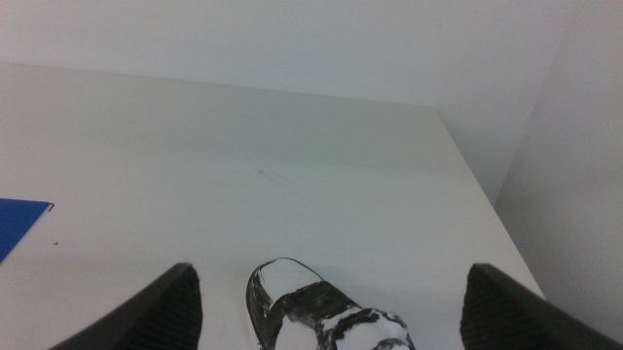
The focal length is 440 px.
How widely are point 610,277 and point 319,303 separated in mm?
391

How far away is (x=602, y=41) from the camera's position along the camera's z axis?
0.516 m

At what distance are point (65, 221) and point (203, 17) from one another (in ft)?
1.090

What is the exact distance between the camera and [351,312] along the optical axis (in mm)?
219

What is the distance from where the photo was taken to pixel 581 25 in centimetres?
55.6

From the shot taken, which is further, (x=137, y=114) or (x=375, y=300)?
(x=137, y=114)

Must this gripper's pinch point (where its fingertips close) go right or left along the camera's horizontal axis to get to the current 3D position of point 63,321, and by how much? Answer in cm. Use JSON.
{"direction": "left", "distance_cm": 15.9}

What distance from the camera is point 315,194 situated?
1.400ft

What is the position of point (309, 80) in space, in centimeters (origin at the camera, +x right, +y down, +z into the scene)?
(0.6, -13.7, 62.1)

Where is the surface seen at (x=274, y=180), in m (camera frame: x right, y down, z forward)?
(-0.031, 0.003, 0.442)

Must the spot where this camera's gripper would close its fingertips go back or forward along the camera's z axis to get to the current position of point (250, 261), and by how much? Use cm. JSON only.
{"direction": "forward", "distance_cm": 22.0}

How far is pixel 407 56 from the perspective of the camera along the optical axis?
0.605 m

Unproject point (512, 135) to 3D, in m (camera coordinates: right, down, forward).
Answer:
(0.314, -0.063, 0.668)

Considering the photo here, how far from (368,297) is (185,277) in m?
0.237

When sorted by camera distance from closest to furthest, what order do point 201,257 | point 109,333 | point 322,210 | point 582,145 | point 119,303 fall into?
1. point 109,333
2. point 119,303
3. point 201,257
4. point 322,210
5. point 582,145

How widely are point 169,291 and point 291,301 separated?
0.511ft

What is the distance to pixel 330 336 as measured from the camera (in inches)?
8.19

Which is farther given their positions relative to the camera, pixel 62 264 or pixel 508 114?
pixel 508 114

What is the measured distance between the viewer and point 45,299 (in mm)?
290

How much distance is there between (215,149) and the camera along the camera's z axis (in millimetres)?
484

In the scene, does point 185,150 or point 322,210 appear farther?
point 185,150

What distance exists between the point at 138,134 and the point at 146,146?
30mm

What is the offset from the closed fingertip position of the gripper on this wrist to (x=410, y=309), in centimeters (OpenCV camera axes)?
(6.8, 6.2, 19.6)

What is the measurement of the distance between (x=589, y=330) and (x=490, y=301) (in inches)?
0.89

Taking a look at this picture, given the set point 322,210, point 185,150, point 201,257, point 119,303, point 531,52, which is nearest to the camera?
point 119,303

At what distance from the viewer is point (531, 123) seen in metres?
0.647

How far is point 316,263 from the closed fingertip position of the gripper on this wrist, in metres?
0.229
